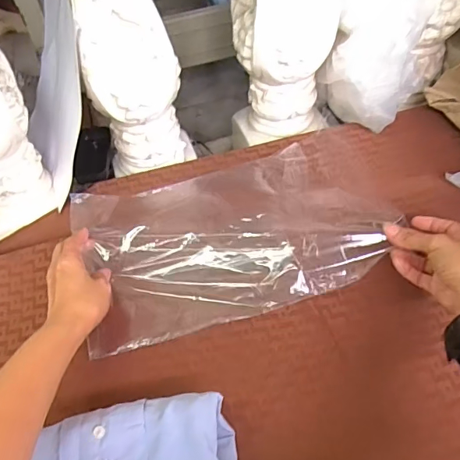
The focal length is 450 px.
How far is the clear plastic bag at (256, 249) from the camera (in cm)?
55.2
